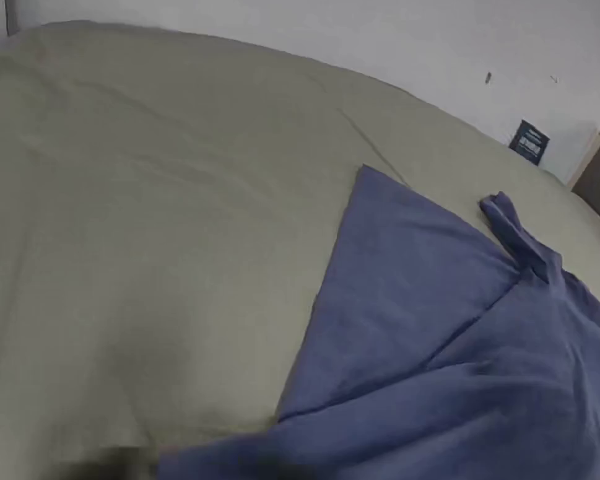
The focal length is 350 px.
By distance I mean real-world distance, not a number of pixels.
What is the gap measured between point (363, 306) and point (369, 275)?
28mm

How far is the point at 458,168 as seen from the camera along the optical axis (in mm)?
508

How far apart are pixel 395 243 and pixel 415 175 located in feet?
0.485

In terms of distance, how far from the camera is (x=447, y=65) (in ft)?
3.565

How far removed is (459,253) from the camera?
1.050 feet

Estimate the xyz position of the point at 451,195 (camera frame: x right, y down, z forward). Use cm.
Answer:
(18.6, -5.8, 41.3)

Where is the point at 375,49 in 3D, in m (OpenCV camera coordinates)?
(0.276, -0.618, 1.059)

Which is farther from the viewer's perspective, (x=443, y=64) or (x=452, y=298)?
(x=443, y=64)

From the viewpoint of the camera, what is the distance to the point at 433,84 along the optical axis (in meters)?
1.136

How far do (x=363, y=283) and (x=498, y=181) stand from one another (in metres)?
0.484

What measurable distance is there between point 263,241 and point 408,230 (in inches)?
5.58

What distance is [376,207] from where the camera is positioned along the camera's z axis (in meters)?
0.308

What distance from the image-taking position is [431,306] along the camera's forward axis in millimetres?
254

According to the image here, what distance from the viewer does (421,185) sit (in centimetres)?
38.7

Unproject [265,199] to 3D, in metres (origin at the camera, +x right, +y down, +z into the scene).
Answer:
(-0.024, -0.029, 0.256)

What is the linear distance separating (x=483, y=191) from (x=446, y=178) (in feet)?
0.306

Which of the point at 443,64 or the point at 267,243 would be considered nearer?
the point at 267,243

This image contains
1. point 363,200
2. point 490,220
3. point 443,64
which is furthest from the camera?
point 443,64

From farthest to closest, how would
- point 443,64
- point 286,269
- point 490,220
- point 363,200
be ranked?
point 443,64 > point 490,220 > point 363,200 > point 286,269

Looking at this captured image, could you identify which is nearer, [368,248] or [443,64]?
[368,248]

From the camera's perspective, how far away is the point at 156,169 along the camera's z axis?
240 millimetres

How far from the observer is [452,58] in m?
1.070

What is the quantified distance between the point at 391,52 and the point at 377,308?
109.9 centimetres
